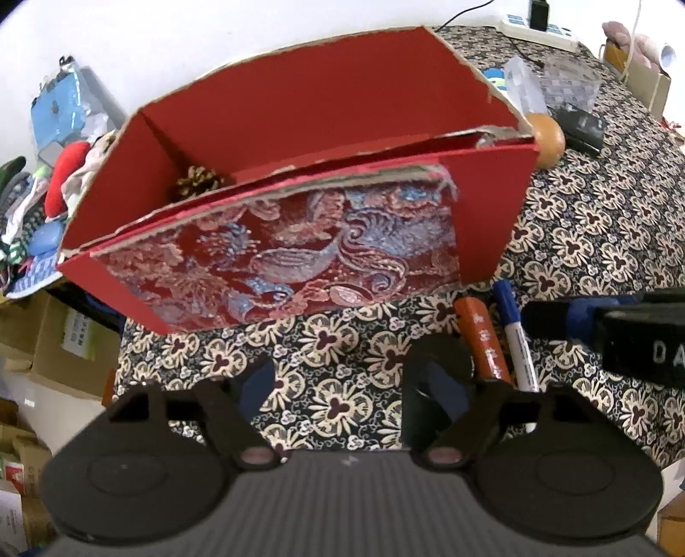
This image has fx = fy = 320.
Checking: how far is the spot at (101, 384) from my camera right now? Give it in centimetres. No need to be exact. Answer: About 96 centimetres from the camera.
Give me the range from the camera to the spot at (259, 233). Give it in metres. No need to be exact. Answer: It's roughly 0.15 metres from the lens.
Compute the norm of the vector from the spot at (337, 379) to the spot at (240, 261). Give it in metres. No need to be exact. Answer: 0.10 metres
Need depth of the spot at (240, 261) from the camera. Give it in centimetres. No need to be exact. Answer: Looks like 16 centimetres.
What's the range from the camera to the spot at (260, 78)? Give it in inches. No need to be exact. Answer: Its depth is about 10 inches.
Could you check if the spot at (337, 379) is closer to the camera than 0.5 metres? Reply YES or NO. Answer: YES
